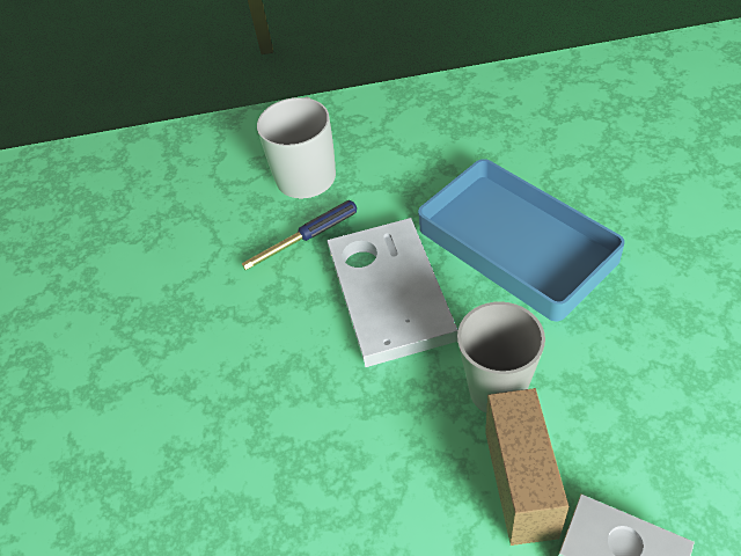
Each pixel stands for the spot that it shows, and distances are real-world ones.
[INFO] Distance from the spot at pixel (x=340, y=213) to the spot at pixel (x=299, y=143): 13.1 centimetres
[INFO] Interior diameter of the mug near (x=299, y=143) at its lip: 8.0 centimetres
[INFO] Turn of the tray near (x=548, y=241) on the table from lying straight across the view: 46°
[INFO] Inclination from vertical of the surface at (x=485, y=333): 7°
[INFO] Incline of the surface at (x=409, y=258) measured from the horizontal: 0°
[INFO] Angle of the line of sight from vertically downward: 38°
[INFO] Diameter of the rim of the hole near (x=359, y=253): 3.8 centimetres
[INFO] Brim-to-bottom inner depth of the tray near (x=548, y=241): 2.6 centimetres
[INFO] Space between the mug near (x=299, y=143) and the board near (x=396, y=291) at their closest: 8.9 centimetres
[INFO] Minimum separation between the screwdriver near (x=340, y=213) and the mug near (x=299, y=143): 4.0 centimetres
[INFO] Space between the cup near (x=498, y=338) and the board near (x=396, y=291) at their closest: 3.9 centimetres
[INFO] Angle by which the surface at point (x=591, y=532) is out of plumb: 90°
